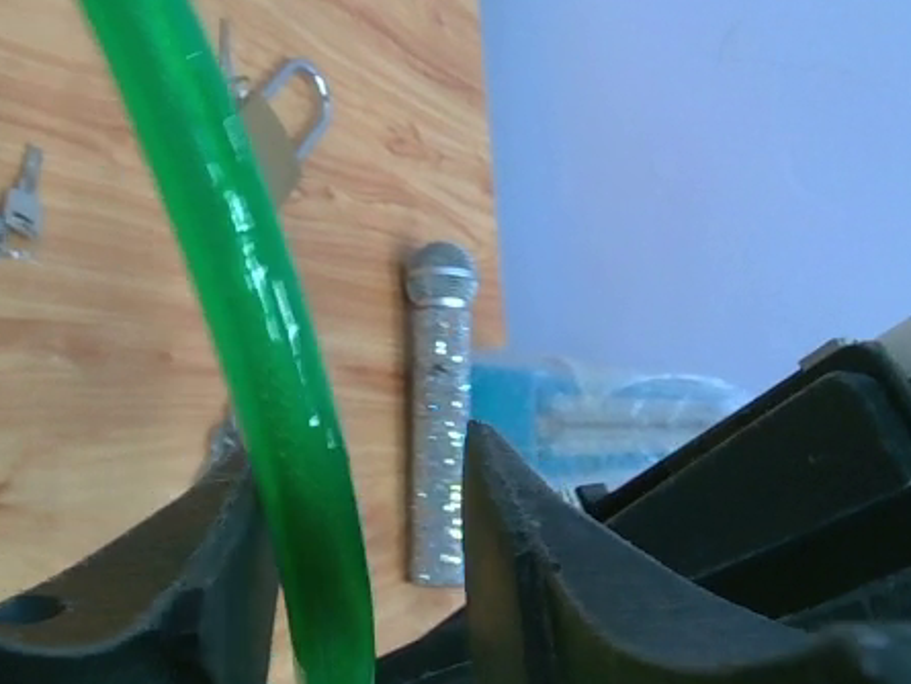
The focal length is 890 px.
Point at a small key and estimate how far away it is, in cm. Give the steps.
Pixel: (19, 197)
Edge pixels: (22, 158), (22, 236)
Apparent size = 236 - 158 = 78 px
Physical size ≈ 3.2 cm
Depth = focal length * physical size / apparent size = 890 * 3.2 / 78 = 36.5 cm
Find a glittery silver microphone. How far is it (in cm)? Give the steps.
Pixel: (441, 267)
Edge pixels: (441, 242), (441, 586)
Apparent size = 586 - 242 = 344 px
Physical size ≈ 22.9 cm
Depth = focal length * physical size / apparent size = 890 * 22.9 / 344 = 59.2 cm
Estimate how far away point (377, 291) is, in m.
0.59
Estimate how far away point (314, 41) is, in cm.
56.0
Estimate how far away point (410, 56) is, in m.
0.67
